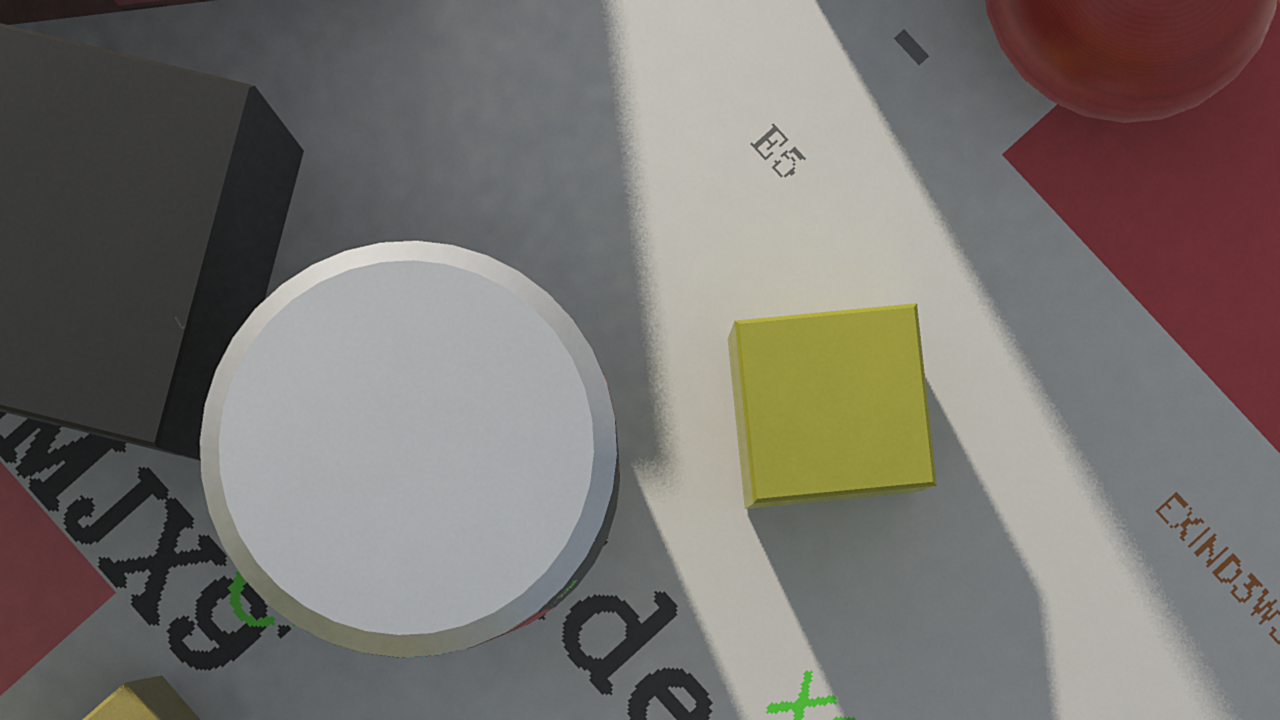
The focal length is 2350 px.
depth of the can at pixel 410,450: 41.3 cm
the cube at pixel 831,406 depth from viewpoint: 48.6 cm
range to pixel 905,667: 51.8 cm
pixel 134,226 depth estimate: 45.6 cm
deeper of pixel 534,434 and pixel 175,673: pixel 175,673
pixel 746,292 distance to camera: 52.6 cm
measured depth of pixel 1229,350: 52.5 cm
